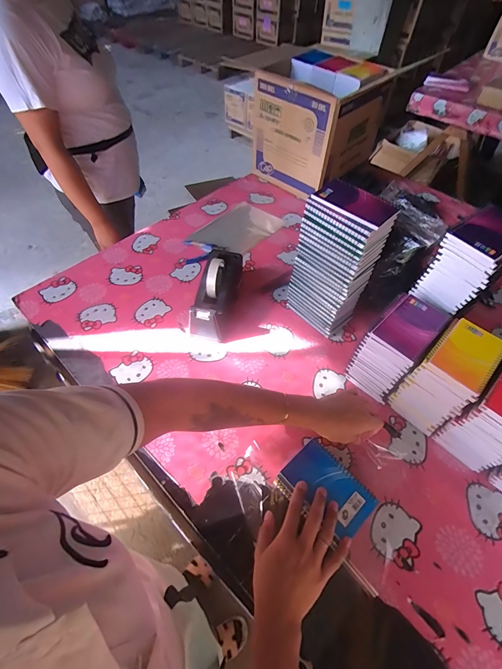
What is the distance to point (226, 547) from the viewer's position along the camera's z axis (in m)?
0.48

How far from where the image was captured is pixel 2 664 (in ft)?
0.49

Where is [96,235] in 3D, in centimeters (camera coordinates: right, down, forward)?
(-53.0, -34.0, 107.6)

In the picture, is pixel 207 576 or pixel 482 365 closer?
pixel 482 365

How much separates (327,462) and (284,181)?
0.97 meters

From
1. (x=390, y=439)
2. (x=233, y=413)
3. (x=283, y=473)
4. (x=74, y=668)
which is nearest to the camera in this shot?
(x=74, y=668)

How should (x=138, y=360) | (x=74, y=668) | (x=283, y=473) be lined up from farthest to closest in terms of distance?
(x=138, y=360)
(x=283, y=473)
(x=74, y=668)

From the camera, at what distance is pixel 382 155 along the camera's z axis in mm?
2346

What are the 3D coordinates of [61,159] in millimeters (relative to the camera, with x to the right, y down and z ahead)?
(-608, -559, 1002)

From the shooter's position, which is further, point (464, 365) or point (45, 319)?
point (45, 319)

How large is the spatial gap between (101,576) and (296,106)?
3.574ft

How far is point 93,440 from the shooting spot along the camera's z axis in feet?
0.90

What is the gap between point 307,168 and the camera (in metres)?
0.96

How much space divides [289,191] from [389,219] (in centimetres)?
66.3

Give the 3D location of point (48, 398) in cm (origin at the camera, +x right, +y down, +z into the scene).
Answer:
(-16.9, 5.4, 26.1)

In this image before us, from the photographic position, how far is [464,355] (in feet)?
1.69

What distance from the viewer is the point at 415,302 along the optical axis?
1.886 ft

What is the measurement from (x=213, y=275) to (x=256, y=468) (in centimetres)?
39.4

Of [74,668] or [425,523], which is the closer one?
[74,668]

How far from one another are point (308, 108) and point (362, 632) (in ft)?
3.71

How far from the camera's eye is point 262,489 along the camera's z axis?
0.53m

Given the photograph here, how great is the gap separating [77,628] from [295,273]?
62.6 centimetres

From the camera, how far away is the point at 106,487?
1338 millimetres
